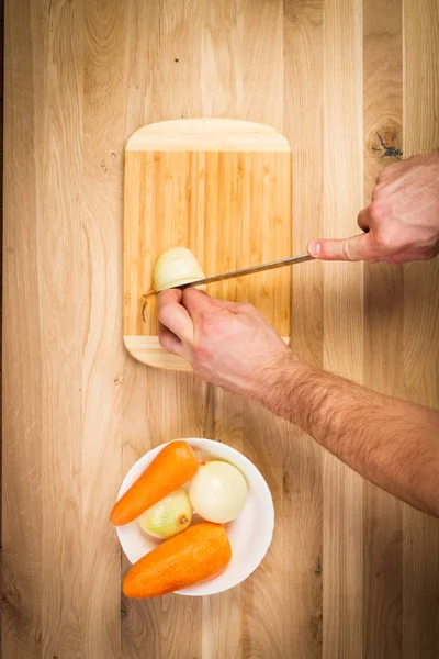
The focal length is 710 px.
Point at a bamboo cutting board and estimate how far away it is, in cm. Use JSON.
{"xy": [205, 218], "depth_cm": 92.2}
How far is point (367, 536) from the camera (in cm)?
95.8
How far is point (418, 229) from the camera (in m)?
0.821
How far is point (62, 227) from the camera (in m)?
0.962
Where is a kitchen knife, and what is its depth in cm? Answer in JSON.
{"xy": [243, 271], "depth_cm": 84.7}
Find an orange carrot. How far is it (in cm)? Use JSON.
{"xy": [180, 561], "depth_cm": 83.8}
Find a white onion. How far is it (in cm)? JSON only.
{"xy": [217, 491], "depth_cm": 85.6}
